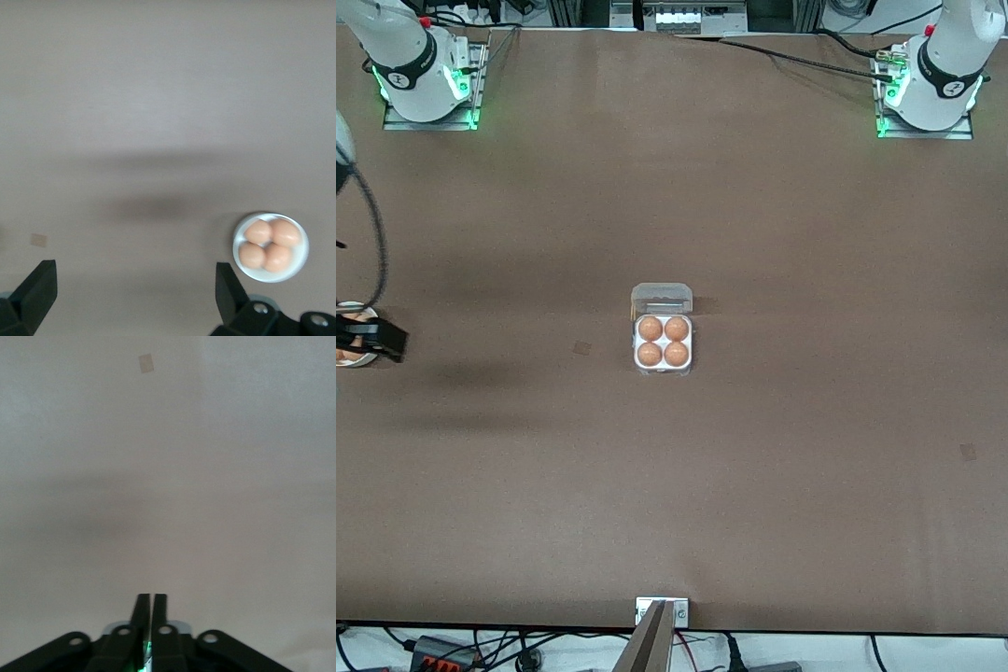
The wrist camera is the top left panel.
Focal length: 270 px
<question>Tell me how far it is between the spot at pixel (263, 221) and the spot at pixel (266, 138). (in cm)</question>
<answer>Around 14.2 centimeters</answer>
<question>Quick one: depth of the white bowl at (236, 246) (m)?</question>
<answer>Around 0.465 meters</answer>
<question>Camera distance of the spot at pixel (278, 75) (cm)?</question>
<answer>Around 46.3 centimeters</answer>
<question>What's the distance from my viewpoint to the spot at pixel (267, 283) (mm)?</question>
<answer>Around 516 millimeters</answer>
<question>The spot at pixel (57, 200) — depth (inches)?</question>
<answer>Around 18.8 inches</answer>
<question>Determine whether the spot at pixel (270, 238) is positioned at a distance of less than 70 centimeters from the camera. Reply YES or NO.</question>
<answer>YES</answer>
